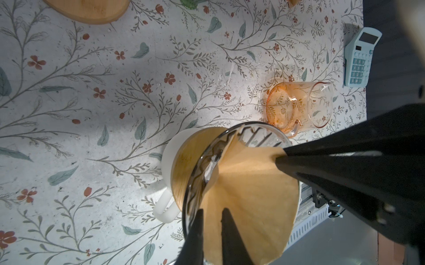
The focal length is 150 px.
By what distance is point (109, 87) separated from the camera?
197mm

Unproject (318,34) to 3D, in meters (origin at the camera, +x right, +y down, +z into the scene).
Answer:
(0.273, -0.237, 0.385)

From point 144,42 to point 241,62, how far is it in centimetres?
16.9

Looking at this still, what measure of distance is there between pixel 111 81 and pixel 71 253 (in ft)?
0.694

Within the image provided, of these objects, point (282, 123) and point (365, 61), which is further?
point (365, 61)

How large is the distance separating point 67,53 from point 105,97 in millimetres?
59

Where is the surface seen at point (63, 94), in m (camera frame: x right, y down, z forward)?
(-0.178, -0.043, 0.178)

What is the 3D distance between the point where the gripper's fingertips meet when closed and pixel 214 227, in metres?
0.036

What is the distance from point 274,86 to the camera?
326 millimetres

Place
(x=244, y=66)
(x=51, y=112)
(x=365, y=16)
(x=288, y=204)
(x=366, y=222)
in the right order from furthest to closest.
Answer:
(x=365, y=16) → (x=244, y=66) → (x=51, y=112) → (x=288, y=204) → (x=366, y=222)

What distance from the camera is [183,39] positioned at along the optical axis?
0.236 m

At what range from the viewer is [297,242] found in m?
0.384

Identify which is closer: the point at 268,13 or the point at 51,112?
the point at 51,112

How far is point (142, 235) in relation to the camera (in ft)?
0.733

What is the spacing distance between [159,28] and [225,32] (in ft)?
0.377

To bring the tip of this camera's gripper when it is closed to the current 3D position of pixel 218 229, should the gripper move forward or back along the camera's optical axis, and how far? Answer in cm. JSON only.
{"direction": "forward", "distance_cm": 2.9}

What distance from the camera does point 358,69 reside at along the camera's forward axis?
44.3 cm

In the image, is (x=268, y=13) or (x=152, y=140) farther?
(x=268, y=13)

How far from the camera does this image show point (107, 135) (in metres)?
0.199

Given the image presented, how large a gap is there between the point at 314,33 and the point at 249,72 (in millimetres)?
239

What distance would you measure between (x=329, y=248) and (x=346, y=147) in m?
0.557

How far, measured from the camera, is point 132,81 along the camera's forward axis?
209 millimetres

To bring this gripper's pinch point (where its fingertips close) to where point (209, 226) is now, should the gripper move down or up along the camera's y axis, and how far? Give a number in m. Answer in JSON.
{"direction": "down", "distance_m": 0.020}

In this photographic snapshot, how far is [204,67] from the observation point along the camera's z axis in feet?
0.835

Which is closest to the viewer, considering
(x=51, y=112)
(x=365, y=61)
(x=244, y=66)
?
(x=51, y=112)

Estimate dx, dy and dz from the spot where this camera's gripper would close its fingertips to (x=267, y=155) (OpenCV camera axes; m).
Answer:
(0.049, -0.032, 0.037)

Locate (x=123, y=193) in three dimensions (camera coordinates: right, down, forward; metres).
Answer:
(-0.126, 0.081, 0.210)
